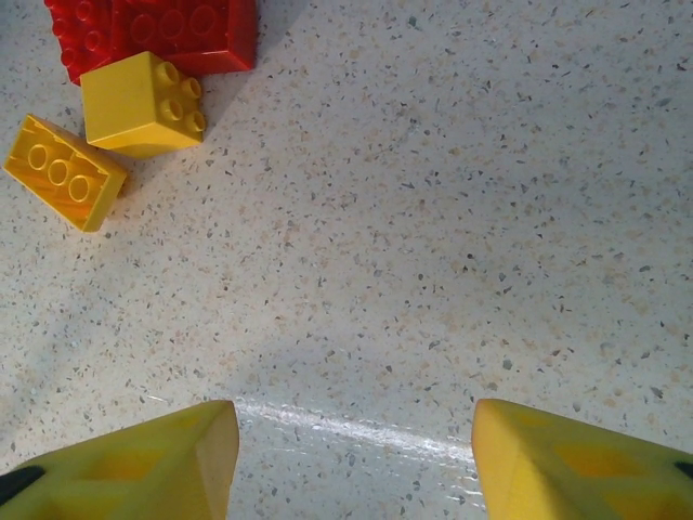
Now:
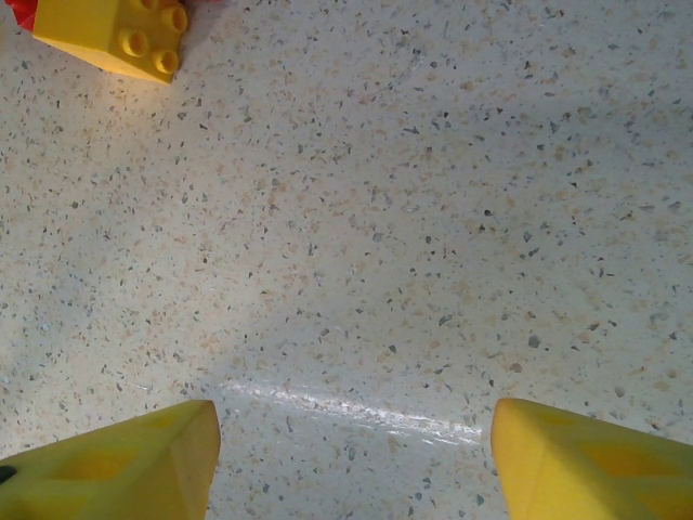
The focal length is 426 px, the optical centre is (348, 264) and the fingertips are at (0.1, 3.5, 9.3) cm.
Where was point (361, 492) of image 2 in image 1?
[359, 494]
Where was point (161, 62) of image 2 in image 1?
[194, 121]
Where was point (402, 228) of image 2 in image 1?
[398, 266]
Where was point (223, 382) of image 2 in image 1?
[239, 396]
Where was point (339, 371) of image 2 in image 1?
[342, 387]
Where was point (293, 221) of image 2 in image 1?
[305, 257]
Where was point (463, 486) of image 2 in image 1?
[448, 488]
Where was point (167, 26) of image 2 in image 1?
[187, 94]
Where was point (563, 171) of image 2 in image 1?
[531, 224]
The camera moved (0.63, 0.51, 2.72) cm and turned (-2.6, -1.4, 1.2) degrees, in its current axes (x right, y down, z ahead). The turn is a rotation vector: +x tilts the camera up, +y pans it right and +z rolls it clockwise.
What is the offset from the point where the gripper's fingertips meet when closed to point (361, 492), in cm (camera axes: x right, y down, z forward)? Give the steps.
In image 1: (359, 494)
Lens distortion: small
With the camera's turn undone = (359, 494) rotated by (2.6, 1.4, -1.2) degrees = (374, 469)
Parallax in y = 469 - 492 = -23 px
Pixels from centre = 469 - 264 = 205 px
Depth = (focal length * move down - pixels from centre * move ahead) / parallax = (426 * 0.51 - 205 * 2.72) / (-23) = (217.26 - 557.6) / (-23) = -340.34 / (-23) = 14.8 cm
Right of the camera = (x - centre x) * depth / focal length = (361 - 348) * 14.8 / 426 = 0.5 cm
Down from the camera = (y - centre y) * depth / focal length = (492 - 264) * 14.8 / 426 = 7.9 cm
From the fingertips = (right, down, depth) - fingertips = (0.5, 7.9, 14.8) - (0.1, 3.5, 9.3) = (0.4, 4.4, 5.5) cm
Between the fingers? no
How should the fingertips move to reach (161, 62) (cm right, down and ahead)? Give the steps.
In image 1: (194, 121)
Lens distortion: small
With the camera's turn undone = (194, 121) rotated by (2.6, 1.4, -1.2) degrees = (200, 104)
Parallax in y = 104 - 62 = 42 px
Pixels from centre = 104 - 264 = -160 px
Depth = (focal length * move down - pixels from centre * move ahead) / parallax = (426 * 0.51 - (-160) * 2.72) / 42 = (217.26 - (-435.2)) / 42 = 652.46 / 42 = 15.5 cm
Right of the camera ~ -6.9 cm
Down from the camera ~ -7.5 cm
From the fingertips = (right, down, depth) - fingertips = (-6.9, -7.5, 15.5) - (0.1, 3.5, 9.3) = (-7.0, -11.0, 6.2) cm
Between the fingers? no
